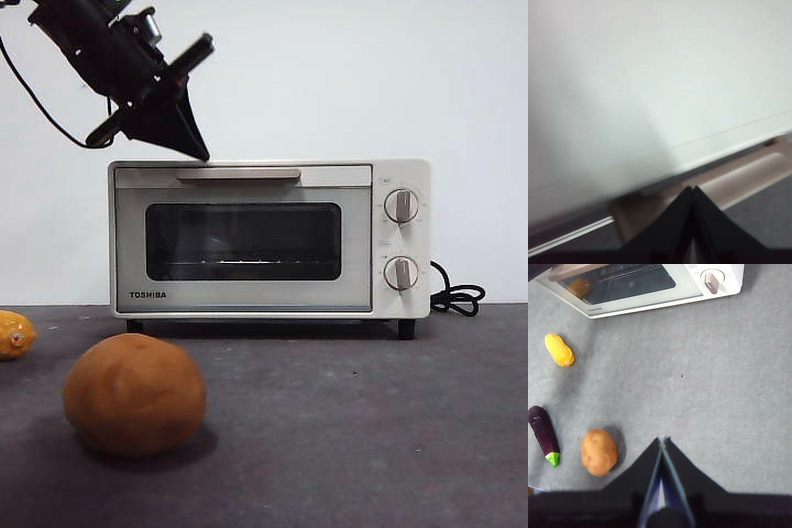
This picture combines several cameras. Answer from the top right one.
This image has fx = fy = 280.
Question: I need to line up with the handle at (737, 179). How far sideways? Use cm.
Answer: 2.6 centimeters to the right, more or less.

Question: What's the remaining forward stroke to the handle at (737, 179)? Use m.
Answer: Close to 0.046 meters.

